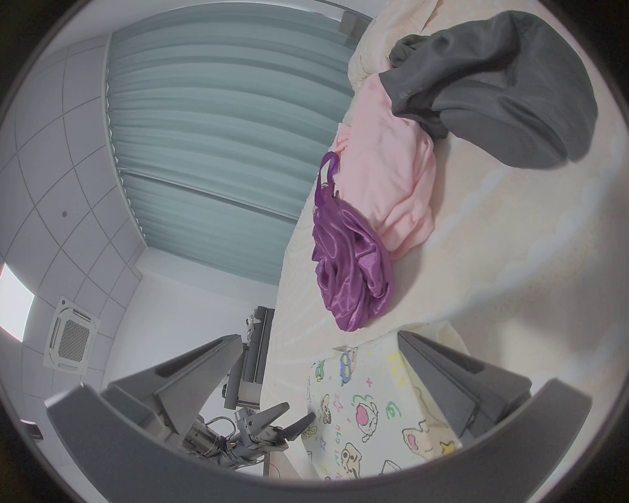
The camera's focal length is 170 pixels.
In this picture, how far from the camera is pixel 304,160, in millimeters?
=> About 1320mm.
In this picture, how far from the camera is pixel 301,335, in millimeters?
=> About 512mm.
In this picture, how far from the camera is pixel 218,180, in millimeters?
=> About 1467mm.
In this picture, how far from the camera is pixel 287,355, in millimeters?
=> About 600mm.
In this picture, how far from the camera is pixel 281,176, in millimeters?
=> About 1438mm.
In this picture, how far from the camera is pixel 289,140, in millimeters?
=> About 1194mm.
